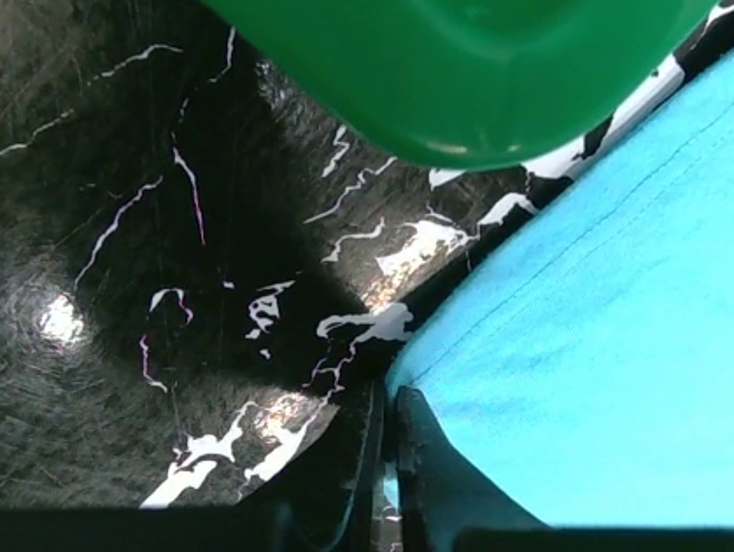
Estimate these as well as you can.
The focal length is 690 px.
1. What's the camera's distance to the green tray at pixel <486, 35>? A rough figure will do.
Somewhere near 0.05 metres.
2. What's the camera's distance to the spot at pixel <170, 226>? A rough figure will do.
Somewhere near 0.12 metres.
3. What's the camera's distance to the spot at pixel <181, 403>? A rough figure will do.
Somewhere near 0.14 metres.
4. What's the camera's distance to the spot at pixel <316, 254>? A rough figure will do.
Somewhere near 0.13 metres.
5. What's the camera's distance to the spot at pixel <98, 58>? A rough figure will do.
Somewhere near 0.10 metres.
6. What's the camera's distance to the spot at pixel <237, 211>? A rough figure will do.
Somewhere near 0.12 metres.
